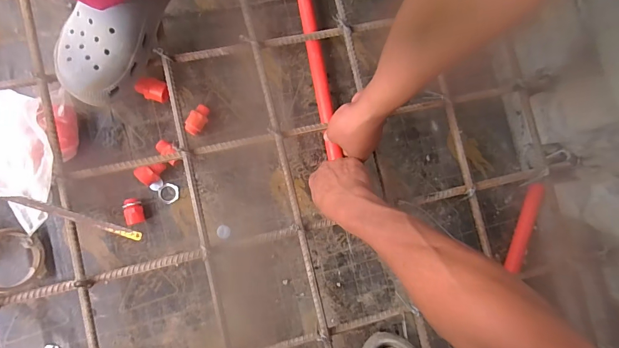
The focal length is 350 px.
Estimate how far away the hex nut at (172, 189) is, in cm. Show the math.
Edge pixels: (157, 193), (179, 193)
True span ≈ 3.6 cm
Span in pixels = 179 − 157 = 22 px
Depth = focal length × true span ÷ span in pixels = 350 × 3.6 ÷ 22 = 57.3 cm
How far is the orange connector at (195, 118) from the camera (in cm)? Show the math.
Edge pixels: (205, 105), (188, 133)
True span ≈ 5.4 cm
Span in pixels = √((205 − 188)² + (133 − 105)²) = 33 px
Depth = focal length × true span ÷ span in pixels = 350 × 5.4 ÷ 33 = 57.3 cm
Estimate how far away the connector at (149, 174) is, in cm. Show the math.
Edge pixels: (133, 173), (166, 168)
True span ≈ 5.3 cm
Span in pixels = √((166 − 133)² + (173 − 168)²) = 33 px
Depth = focal length × true span ÷ span in pixels = 350 × 5.3 ÷ 33 = 56.2 cm
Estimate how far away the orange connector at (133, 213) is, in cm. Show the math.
Edge pixels: (130, 198), (136, 224)
True span ≈ 4.3 cm
Span in pixels = √((136 − 130)² + (224 − 198)²) = 27 px
Depth = focal length × true span ÷ span in pixels = 350 × 4.3 ÷ 27 = 55.7 cm
